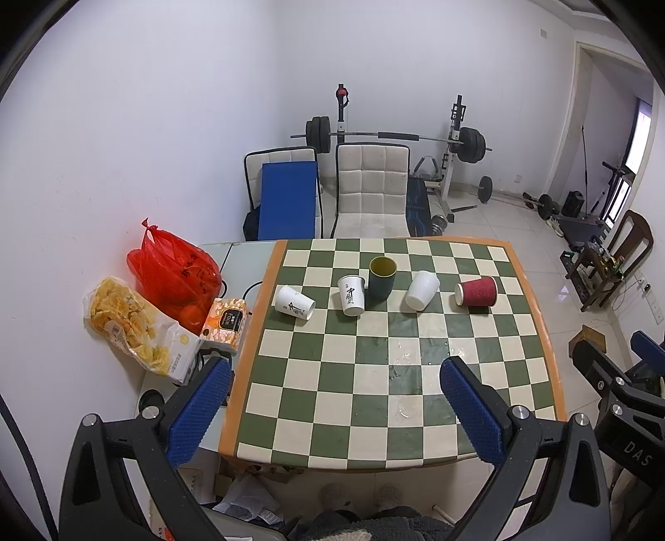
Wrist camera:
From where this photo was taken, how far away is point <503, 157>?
2.17 m
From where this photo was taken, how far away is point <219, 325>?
0.62 m
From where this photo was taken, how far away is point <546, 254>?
1.89 m
